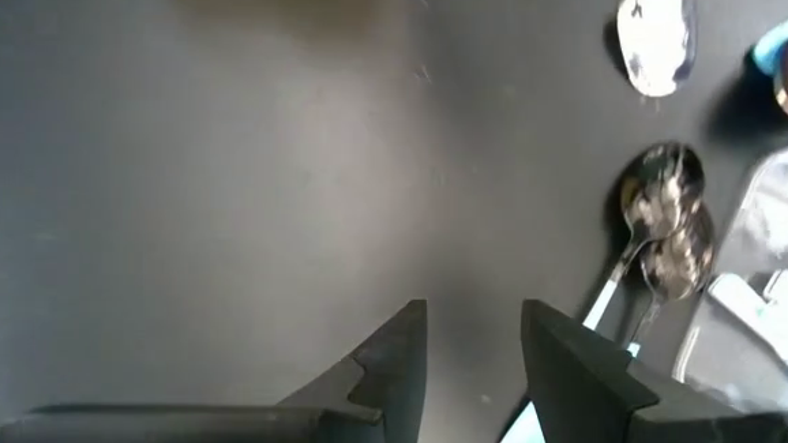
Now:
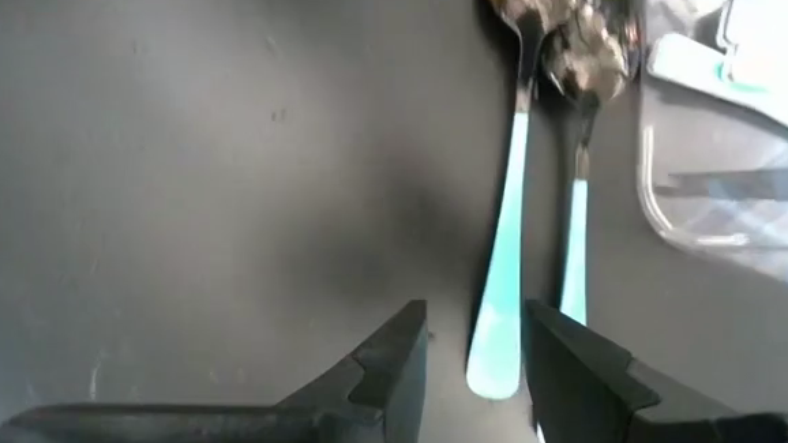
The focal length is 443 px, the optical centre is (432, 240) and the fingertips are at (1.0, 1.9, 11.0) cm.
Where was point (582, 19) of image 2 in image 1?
[675, 239]
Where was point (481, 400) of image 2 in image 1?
out of view
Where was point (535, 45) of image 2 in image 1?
[639, 243]
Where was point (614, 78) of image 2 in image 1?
[684, 285]
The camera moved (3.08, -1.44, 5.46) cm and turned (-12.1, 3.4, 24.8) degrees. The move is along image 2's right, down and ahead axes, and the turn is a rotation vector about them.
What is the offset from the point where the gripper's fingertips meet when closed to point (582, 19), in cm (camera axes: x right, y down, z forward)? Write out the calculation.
Match in image 1: (675, 239)
Lens distortion: small
Without the rotation = (675, 239) rotated by (12.1, -3.4, -24.8) degrees = (610, 49)
Disparity in y = 49 - 19 = 30 px
Pixels from centre = 49 - 240 = -191 px
Depth = (focal length * move down - pixels from centre * move ahead) / disparity = (443 * (-1.44) - (-191) * 5.46) / 30 = (-637.92 - (-1042.86)) / 30 = 404.94 / 30 = 13.5 cm
Right of the camera = (x - centre x) * depth / focal length = (582 - 432) * 13.5 / 443 = 4.6 cm
Down from the camera = (y - centre y) * depth / focal length = (19 - 240) * 13.5 / 443 = -6.7 cm
From the fingertips = (right, down, depth) - fingertips = (4.6, -6.7, 13.5) - (1.0, 1.9, 11.0) = (3.6, -8.6, 2.5) cm
Between the fingers? no
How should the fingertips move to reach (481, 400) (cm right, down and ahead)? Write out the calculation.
Match in image 1: out of view, so can't triangulate
Estimated depth ≈ 15.0 cm
Right of the camera = (x - centre x) * depth / focal length = (481 - 432) * 15.0 / 443 = 1.7 cm
Down from the camera = (y - centre y) * depth / focal length = (400 - 240) * 15.0 / 443 = 5.4 cm
From the fingertips = (right, down, depth) - fingertips = (1.7, 5.4, 15.0) - (1.0, 1.9, 11.0) = (0.7, 3.5, 4.0) cm
Between the fingers? no
